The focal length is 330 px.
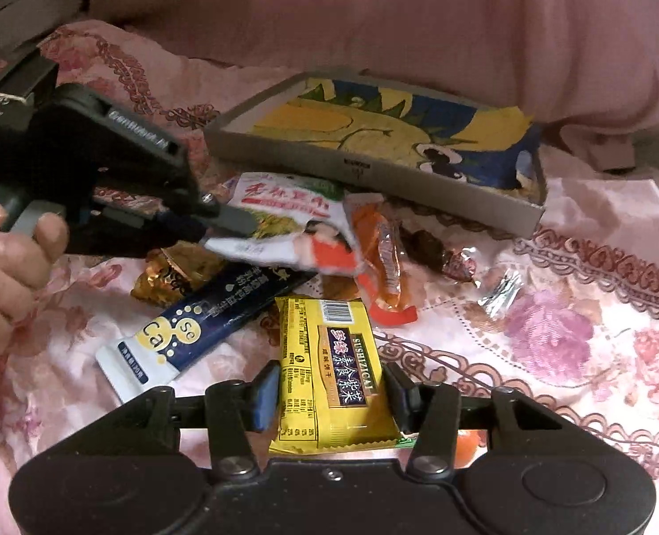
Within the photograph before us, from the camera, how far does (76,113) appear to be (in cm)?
11.2

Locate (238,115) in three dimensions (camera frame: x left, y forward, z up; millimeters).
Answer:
(114, 376, 193)

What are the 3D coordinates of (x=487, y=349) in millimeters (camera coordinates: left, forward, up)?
(-103, 195, -53)

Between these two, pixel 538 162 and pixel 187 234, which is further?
pixel 538 162

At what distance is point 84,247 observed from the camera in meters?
0.176

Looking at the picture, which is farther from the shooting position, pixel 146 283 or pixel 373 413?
pixel 146 283

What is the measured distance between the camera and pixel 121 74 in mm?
427

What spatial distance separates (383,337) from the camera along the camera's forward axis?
0.683 ft

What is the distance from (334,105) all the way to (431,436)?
46.9 centimetres

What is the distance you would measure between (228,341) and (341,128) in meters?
0.298

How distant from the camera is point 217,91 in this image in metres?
0.500

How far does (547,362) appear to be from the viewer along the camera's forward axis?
0.604 feet

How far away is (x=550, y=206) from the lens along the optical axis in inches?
11.27

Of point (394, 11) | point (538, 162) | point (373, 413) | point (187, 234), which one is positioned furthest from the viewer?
point (394, 11)

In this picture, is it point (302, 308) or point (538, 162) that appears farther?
point (538, 162)

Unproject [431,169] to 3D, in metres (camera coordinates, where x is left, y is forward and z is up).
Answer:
(-0.106, 0.324, 0.103)

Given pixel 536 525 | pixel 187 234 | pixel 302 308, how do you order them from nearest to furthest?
1. pixel 536 525
2. pixel 302 308
3. pixel 187 234

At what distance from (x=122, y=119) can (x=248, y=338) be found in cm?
15.4

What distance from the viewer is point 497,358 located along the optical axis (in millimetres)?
188

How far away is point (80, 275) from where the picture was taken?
0.226 m

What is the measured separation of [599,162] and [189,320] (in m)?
0.592

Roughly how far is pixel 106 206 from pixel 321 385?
0.175 metres

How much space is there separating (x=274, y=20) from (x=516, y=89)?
530 mm
